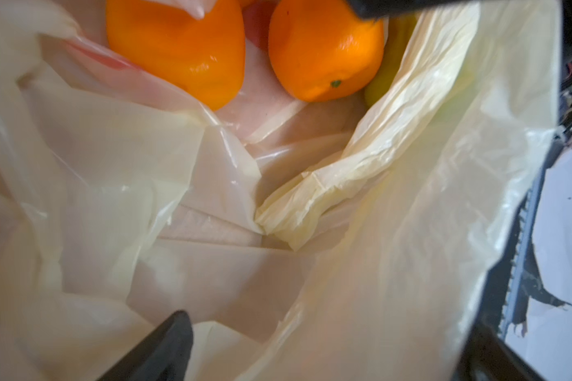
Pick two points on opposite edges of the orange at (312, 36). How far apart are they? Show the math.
Actual size ≈ 6.9 cm
Endpoints: (278, 4), (365, 85)
Size in pixels = √((365 - 278)² + (85 - 4)²) = 119 px
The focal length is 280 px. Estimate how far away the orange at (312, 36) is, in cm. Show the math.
Depth = focal length × actual size / size in pixels = 280 × 6.9 / 119 = 16.2 cm
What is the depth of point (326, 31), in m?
0.15
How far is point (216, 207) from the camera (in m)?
0.17
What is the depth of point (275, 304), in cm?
17.0
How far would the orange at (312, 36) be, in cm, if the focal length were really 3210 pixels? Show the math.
Depth = focal length × actual size / size in pixels = 3210 × 6.9 / 119 = 186.1 cm
